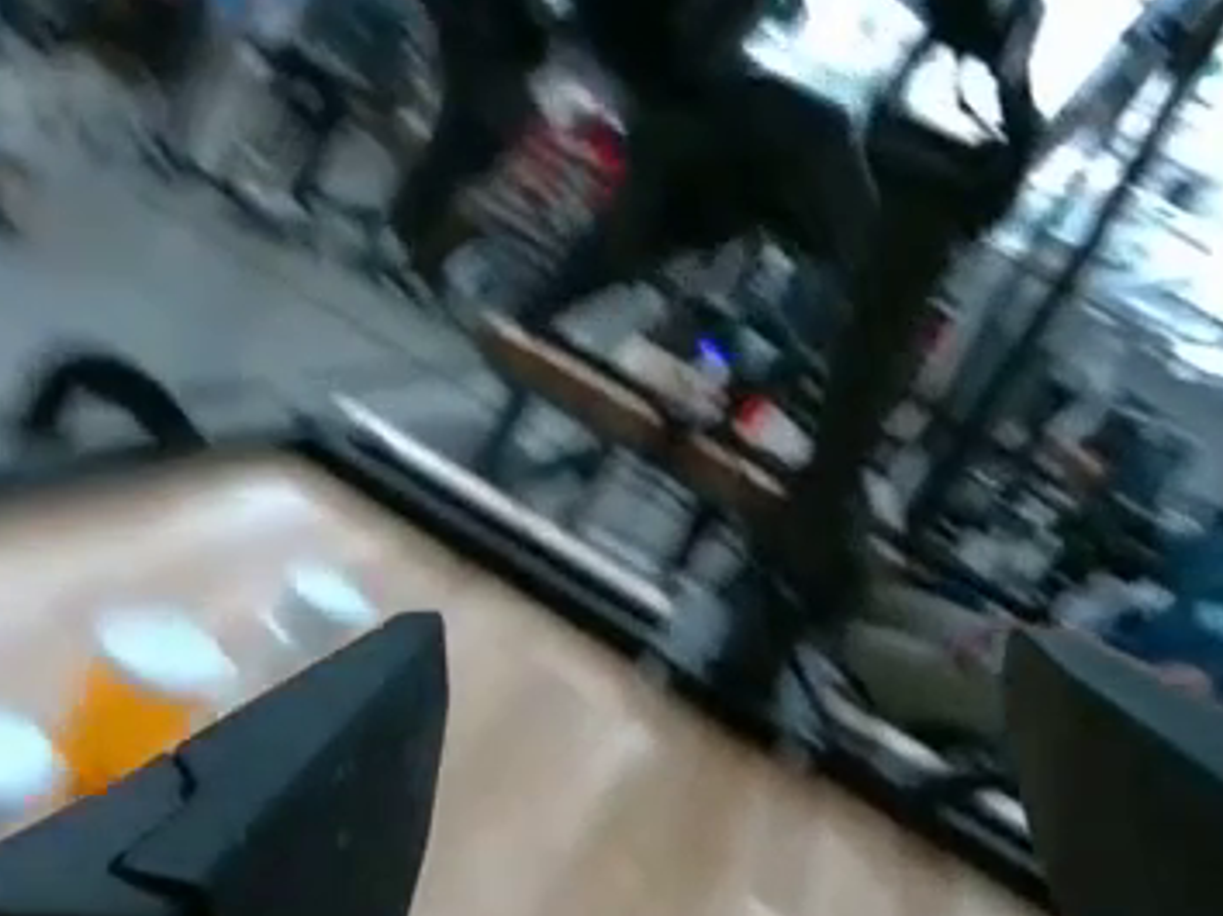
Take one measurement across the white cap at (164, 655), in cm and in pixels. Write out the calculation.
True size ≈ 4.1 cm
Edges: (105, 655), (226, 655)
Size in pixels = 226 − 105 = 121 px
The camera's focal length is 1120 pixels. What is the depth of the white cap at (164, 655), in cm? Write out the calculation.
Distance = focal length × true size ÷ size in pixels = 1120 × 4.1 ÷ 121 = 38.0 cm
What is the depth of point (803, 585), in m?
0.744
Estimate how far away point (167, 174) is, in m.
4.932
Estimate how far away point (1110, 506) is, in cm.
194.4
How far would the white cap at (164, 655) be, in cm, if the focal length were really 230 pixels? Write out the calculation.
Distance = focal length × true size ÷ size in pixels = 230 × 4.1 ÷ 121 = 7.8 cm
